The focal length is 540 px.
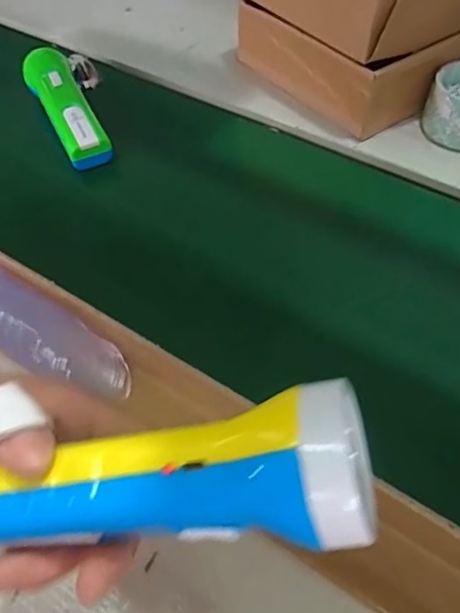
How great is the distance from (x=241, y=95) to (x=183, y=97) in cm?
7.0

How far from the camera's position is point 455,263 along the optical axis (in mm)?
456

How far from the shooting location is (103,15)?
744 millimetres

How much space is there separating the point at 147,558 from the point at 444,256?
1.100 ft

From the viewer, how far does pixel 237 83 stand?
64.0 cm

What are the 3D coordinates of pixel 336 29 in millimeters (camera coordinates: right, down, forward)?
(99, -257, 504)

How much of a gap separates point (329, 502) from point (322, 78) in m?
0.484

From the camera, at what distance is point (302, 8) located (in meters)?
0.534

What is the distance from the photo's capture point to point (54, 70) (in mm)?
575

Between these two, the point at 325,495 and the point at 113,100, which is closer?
the point at 325,495

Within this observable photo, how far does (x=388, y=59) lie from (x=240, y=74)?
0.198m

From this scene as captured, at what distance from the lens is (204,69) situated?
0.654 metres

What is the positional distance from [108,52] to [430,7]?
38.7 cm

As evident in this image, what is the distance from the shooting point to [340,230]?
475mm

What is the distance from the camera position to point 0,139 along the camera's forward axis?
940mm

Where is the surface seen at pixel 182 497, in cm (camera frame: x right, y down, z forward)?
(-1.6, 6.5, 18.0)

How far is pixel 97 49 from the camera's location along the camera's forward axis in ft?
2.267

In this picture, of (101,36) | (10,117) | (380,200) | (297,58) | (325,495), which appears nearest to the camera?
(325,495)

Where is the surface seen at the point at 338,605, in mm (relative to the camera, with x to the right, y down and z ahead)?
(62, 170, 301)

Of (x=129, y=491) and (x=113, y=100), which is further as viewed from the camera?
(x=113, y=100)

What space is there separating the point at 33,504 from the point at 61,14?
76.3 cm

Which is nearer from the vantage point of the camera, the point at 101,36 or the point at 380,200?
the point at 380,200

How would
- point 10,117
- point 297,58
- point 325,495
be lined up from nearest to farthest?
point 325,495 → point 297,58 → point 10,117
